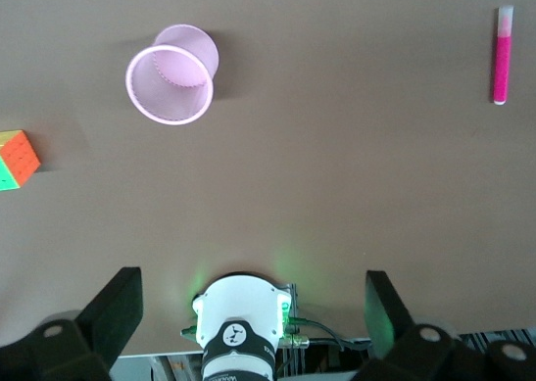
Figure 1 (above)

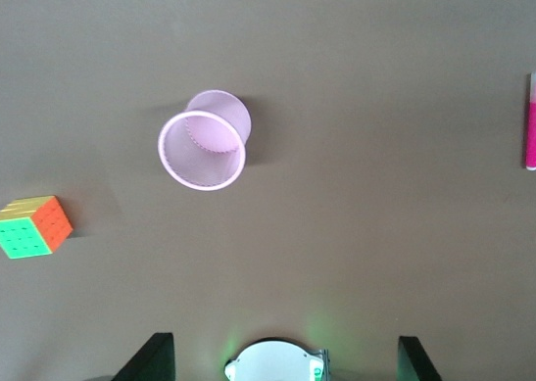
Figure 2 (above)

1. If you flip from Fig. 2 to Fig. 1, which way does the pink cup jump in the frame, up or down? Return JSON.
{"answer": "up"}
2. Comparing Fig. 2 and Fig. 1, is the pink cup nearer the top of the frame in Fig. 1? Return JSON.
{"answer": "yes"}
